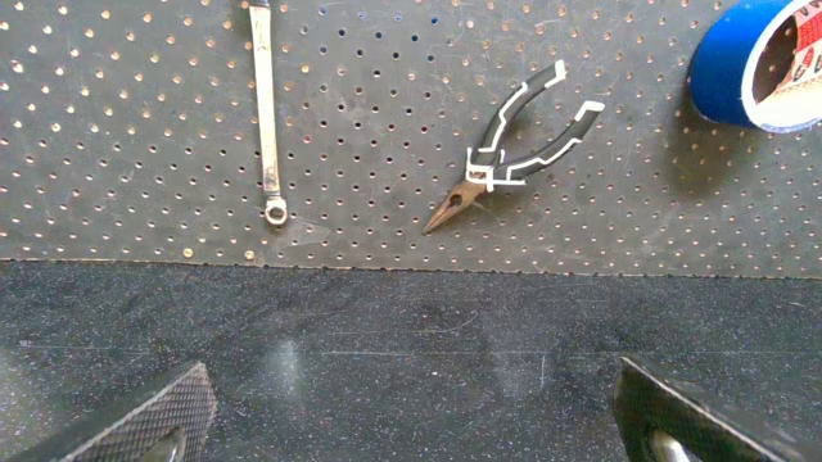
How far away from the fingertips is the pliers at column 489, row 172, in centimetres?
about 24.4 cm
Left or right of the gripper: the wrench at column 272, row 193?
left
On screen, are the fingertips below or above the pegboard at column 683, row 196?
below
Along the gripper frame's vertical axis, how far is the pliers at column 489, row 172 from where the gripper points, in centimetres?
down: 2.7 cm
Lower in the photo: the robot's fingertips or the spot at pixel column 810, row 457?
the spot at pixel column 810, row 457
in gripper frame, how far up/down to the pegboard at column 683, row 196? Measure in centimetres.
down: 6.3 cm
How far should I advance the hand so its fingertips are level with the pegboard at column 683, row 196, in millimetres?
about 289 mm
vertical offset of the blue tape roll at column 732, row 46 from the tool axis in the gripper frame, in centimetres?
up: 6.2 cm
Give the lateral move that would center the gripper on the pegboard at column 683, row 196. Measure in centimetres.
right: 23.3 cm
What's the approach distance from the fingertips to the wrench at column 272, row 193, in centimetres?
about 23.9 cm
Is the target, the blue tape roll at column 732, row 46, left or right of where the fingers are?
right
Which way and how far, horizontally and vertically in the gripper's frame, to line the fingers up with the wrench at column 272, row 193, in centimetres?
left: 12.1 cm and down: 4.9 cm
